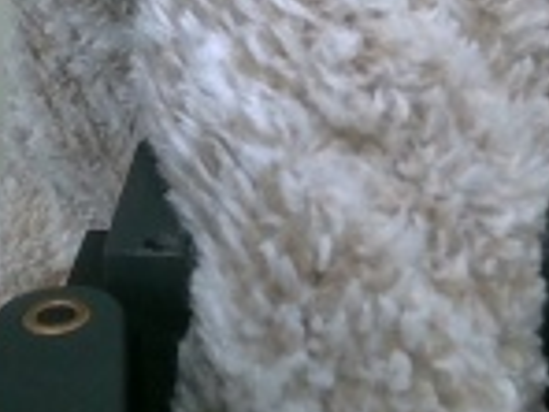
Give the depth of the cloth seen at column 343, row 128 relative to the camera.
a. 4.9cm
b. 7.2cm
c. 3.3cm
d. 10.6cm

b. 7.2cm

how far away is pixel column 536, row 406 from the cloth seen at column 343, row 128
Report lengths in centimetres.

3.1cm

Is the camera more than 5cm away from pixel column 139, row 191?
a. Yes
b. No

a. Yes

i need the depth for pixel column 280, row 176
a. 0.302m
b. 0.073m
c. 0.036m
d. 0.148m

b. 0.073m

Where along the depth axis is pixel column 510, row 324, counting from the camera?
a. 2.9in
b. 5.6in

a. 2.9in

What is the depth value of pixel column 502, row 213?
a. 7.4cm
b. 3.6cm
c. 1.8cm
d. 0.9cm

a. 7.4cm

